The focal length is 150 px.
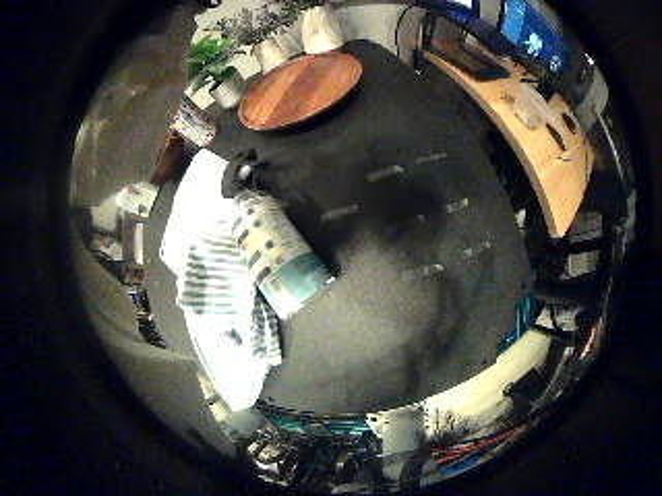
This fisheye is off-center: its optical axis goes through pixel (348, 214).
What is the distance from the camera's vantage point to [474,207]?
0.18 m

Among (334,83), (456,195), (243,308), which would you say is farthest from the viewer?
(334,83)

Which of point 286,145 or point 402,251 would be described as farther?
point 286,145

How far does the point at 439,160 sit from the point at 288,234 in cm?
22.1

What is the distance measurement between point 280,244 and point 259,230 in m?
0.03

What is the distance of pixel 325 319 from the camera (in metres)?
0.17

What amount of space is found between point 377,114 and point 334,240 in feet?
0.72

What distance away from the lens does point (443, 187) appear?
0.639 ft

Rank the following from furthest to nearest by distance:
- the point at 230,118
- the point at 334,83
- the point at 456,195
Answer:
the point at 230,118, the point at 334,83, the point at 456,195

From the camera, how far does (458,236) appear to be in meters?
0.18

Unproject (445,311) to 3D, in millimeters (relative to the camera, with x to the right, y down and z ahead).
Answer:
(119, 128, 155)

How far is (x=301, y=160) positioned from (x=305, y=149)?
20mm

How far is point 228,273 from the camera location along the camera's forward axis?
0.16m

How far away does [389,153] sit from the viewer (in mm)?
218

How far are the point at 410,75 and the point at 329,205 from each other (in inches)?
13.34

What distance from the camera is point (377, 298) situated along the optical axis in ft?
0.56

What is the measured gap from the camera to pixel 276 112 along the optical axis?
0.23 meters

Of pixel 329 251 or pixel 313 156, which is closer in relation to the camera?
pixel 329 251

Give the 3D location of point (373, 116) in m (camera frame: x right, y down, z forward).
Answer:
(0.037, -0.160, 0.241)

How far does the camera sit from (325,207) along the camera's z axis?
0.692 feet

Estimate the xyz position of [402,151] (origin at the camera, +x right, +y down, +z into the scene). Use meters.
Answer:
(0.075, -0.086, 0.217)

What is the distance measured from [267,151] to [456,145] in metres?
0.32

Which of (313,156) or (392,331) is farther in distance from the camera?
(313,156)
